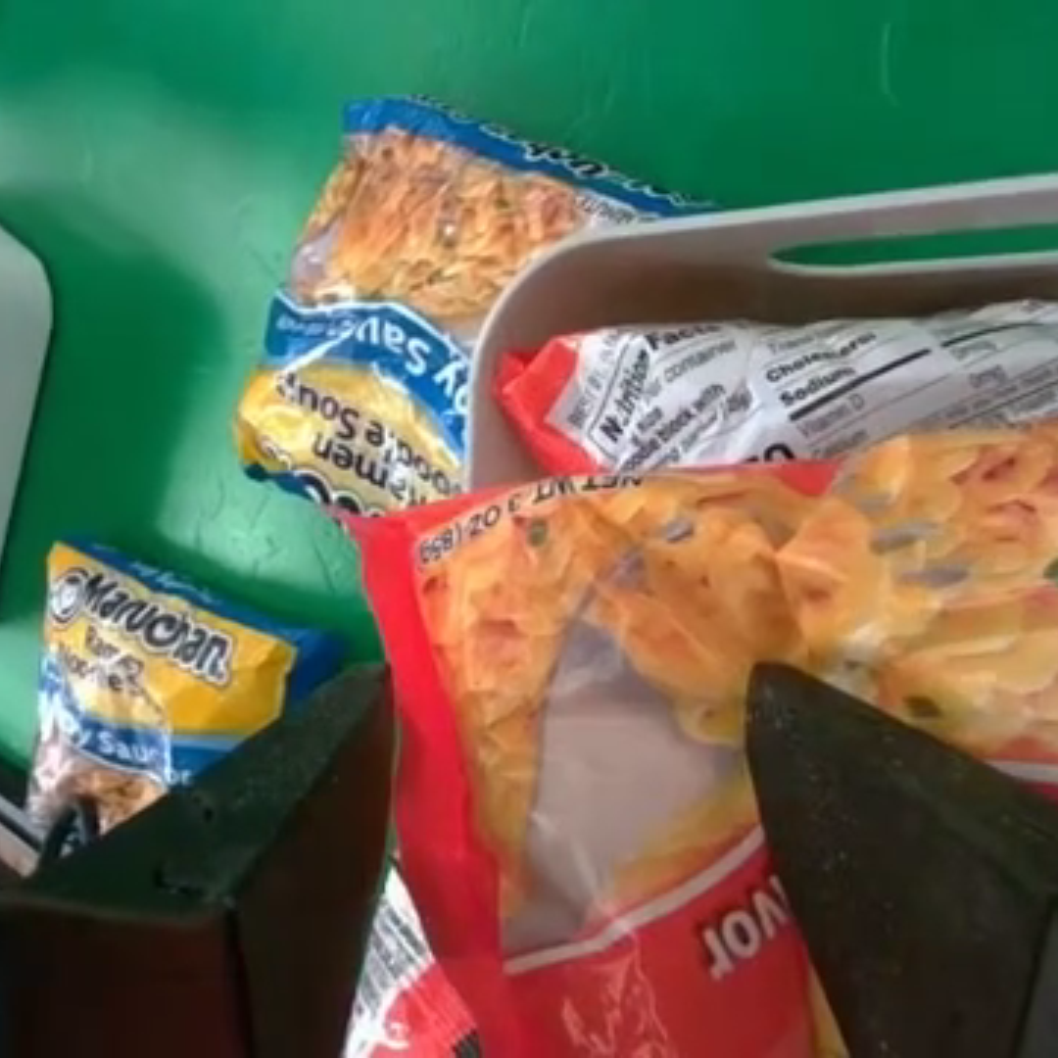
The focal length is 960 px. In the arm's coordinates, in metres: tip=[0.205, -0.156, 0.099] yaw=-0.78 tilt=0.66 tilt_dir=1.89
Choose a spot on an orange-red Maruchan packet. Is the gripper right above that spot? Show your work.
Orange-red Maruchan packet: at (921, 636)
Where the gripper would land: (576, 703)
Offset right in the image ≈ 0.034 m
Offset up in the image ≈ 0.010 m
Image right, in the arm's axes = (cos(yaw), sin(yaw)) = (cos(-0.78), sin(-0.78)) = (0.711, -0.703)
Image up, in the arm's axes = (-sin(yaw), cos(yaw)) = (0.703, 0.711)
Move = offset right · image right + offset up · image up = 0.034 · (0.711, -0.703) + 0.010 · (0.703, 0.711) = (0.031, -0.017) m
Goal = tip + move = (0.205, -0.156) + (0.031, -0.017) = (0.236, -0.173) m
Length of the move = √(0.031² + (-0.017)²) = 0.035 m
Lined up (within 0.02 m)? 0.035 ≥ 0.02, so no
